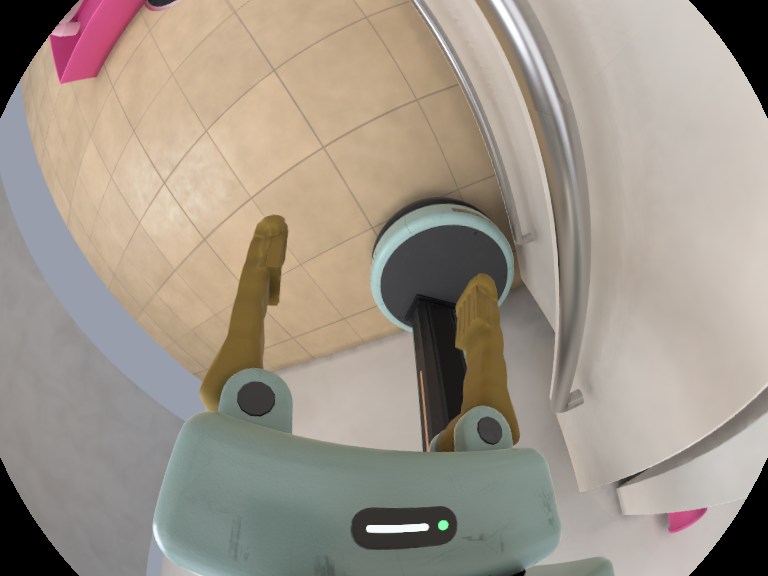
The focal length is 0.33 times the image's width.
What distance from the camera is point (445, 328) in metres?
0.640

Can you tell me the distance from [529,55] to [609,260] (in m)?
0.165

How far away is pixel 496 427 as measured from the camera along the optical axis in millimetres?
62

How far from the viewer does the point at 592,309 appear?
197mm

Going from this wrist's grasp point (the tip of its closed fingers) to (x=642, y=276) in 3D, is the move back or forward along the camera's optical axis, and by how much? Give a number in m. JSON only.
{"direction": "back", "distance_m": 0.030}

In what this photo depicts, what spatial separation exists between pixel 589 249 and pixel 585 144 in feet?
0.269

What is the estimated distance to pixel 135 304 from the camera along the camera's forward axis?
41.09 inches

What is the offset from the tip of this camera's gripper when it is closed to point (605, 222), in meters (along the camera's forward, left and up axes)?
(-0.003, -0.166, 0.036)

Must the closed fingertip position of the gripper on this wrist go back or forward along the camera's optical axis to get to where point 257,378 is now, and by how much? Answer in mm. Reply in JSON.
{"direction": "back", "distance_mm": 81}

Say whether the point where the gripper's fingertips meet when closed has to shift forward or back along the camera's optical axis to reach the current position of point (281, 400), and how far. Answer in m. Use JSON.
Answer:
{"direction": "back", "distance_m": 0.083}

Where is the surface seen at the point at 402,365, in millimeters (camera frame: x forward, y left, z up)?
(941, -71, -298)

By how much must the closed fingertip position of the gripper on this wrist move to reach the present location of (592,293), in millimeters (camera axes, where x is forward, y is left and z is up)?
(54, -207, -18)

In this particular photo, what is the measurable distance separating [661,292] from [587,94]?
12.8 centimetres

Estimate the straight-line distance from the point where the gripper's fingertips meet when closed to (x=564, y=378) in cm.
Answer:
20.4

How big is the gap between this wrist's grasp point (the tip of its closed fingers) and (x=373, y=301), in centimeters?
85.5

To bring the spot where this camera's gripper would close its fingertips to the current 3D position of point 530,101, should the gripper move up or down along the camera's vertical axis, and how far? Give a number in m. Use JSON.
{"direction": "up", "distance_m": 0.066}

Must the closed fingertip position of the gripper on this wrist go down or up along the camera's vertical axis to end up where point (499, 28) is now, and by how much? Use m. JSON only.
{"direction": "up", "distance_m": 0.090}

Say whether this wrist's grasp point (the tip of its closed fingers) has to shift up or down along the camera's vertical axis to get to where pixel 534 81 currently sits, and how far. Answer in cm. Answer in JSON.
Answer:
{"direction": "up", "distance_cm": 7.0}

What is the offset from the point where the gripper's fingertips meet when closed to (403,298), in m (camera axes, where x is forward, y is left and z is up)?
(0.583, -0.058, -0.042)

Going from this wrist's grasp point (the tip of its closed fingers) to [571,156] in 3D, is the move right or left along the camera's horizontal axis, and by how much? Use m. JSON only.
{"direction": "right", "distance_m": 0.083}
